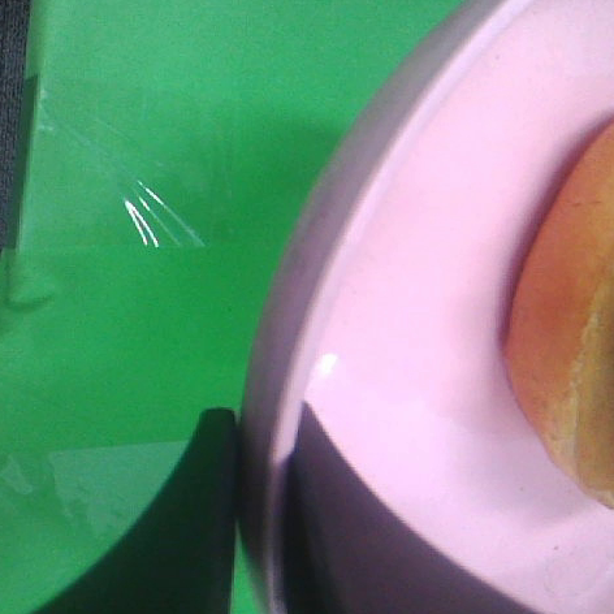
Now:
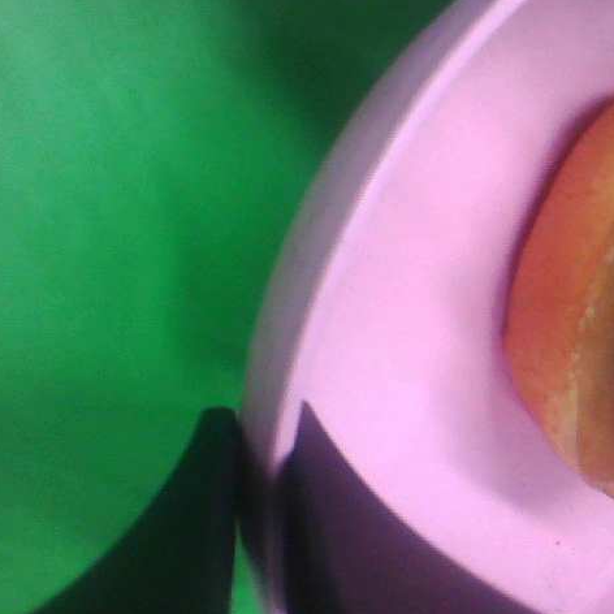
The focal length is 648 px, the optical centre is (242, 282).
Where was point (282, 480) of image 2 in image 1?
on the gripper
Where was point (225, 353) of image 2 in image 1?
hidden
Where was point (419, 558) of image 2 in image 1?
on the gripper
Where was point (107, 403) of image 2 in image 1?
hidden
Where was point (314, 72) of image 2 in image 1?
out of view
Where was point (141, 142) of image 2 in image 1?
[350, 58]
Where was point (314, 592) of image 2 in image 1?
on the gripper
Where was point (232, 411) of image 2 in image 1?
on the gripper
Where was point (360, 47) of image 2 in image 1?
out of view
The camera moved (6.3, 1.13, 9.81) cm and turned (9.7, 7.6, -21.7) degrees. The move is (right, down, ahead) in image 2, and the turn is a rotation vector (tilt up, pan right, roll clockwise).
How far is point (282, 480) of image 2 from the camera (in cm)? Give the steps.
Match in image 1: it moves with the camera, so can't triangulate
Depth by eye ≈ 9.1 cm
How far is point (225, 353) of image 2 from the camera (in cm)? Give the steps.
Match in image 1: hidden, so can't triangulate
Depth by eye ≈ 23.8 cm
